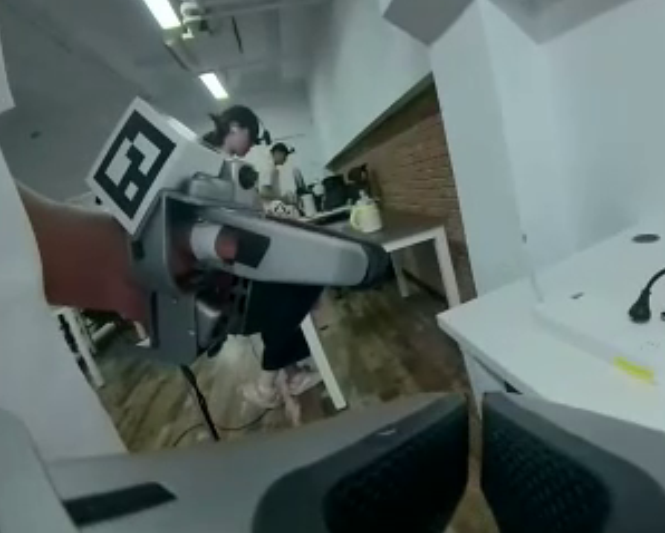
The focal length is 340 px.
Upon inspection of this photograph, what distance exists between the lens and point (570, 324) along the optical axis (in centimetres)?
35.5

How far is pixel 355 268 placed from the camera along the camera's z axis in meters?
0.204

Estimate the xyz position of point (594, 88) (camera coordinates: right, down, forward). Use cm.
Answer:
(65.3, -48.4, 62.3)

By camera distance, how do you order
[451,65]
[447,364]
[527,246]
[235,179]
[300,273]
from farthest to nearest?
[447,364], [451,65], [527,246], [235,179], [300,273]

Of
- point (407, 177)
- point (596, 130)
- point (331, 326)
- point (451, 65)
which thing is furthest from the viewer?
point (331, 326)

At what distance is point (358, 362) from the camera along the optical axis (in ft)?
7.229

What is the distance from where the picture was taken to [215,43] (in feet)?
12.662

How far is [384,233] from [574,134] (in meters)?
1.160

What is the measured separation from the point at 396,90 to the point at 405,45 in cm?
30.1

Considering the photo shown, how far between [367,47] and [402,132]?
0.648 m

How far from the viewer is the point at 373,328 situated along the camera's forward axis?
2595mm

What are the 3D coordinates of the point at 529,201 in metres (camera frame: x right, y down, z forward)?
(0.577, -0.193, 0.874)

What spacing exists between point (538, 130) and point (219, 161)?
95.7cm

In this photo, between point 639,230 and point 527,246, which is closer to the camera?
point 639,230

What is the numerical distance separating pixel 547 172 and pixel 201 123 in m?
5.682

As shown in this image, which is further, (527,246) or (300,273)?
(527,246)

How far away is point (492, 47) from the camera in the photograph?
777 mm

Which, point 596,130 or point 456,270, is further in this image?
point 456,270

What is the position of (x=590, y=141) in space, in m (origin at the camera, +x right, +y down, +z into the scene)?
(0.690, -0.353, 0.702)

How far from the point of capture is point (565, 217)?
89.3cm

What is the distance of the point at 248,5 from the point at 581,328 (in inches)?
146.28

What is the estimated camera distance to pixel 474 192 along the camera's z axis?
44.60 inches

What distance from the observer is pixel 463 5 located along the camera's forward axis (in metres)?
0.822
